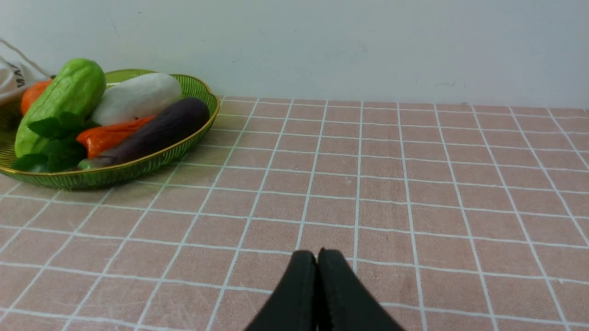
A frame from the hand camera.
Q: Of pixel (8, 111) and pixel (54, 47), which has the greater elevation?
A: pixel (54, 47)
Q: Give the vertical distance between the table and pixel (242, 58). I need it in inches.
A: 2.3
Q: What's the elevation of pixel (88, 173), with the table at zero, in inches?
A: 1.5
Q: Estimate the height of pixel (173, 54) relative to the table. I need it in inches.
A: 2.5
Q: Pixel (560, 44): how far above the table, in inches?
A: 3.0
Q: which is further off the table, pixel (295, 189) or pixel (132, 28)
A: pixel (132, 28)
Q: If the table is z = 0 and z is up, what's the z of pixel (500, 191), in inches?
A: 0.0
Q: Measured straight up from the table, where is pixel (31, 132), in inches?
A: 2.5
